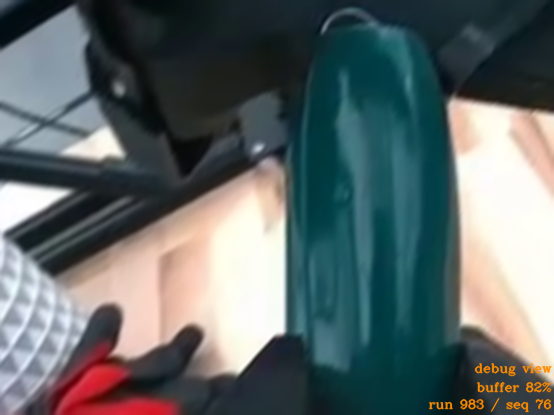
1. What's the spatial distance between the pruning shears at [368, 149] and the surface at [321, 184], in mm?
7 mm
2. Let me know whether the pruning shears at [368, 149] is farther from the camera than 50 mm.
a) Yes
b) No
a) Yes
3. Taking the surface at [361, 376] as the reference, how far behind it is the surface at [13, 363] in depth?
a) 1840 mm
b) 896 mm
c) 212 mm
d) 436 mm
d) 436 mm
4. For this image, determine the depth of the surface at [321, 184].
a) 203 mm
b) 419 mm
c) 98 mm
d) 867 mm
c) 98 mm
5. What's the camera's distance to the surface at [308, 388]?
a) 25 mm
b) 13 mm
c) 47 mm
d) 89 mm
d) 89 mm
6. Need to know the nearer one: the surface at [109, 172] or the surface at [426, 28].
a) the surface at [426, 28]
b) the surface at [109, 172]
a) the surface at [426, 28]
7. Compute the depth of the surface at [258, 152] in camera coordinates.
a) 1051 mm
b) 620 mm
b) 620 mm
